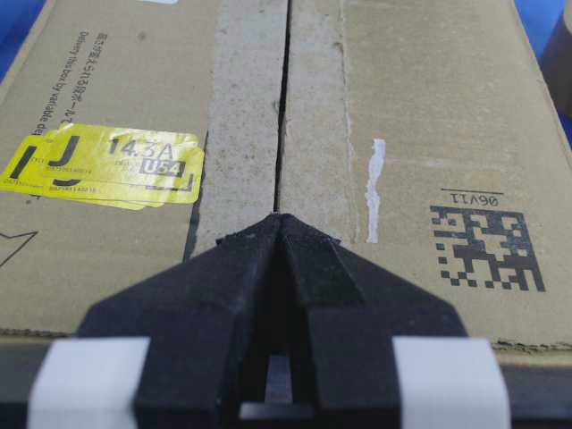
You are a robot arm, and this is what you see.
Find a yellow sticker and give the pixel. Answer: (x=107, y=165)
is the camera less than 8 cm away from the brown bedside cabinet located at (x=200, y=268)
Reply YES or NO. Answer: I'd need a view that shows the brown bedside cabinet, and this one doesn't.
